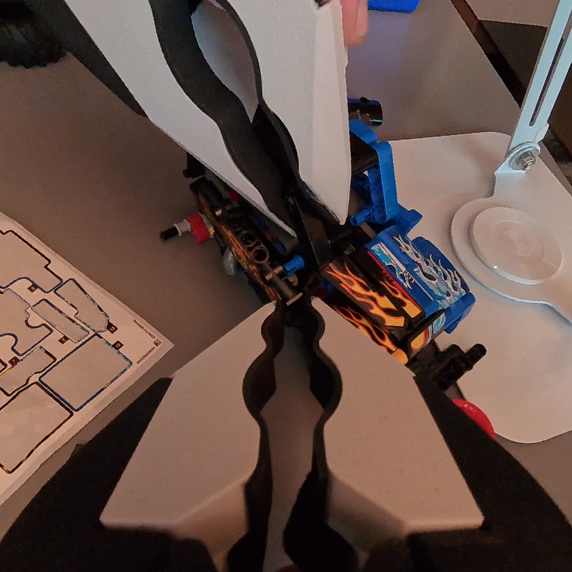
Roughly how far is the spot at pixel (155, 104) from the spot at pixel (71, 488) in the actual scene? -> about 11.2 cm
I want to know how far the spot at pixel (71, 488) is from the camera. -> about 6.4 cm
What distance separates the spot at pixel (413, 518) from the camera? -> about 5.9 cm
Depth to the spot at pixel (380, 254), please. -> about 15.9 cm
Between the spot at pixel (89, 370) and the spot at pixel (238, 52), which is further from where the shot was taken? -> the spot at pixel (89, 370)
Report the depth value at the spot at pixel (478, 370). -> about 20.6 cm
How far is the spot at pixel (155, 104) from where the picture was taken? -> about 13.2 cm
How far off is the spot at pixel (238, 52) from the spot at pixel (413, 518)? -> about 15.4 cm
